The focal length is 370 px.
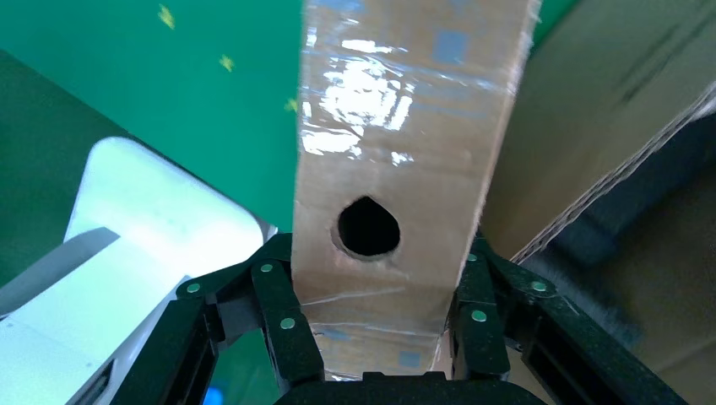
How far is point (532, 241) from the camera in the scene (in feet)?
0.514

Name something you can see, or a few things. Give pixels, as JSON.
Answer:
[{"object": "taped box", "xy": [397, 127]}]
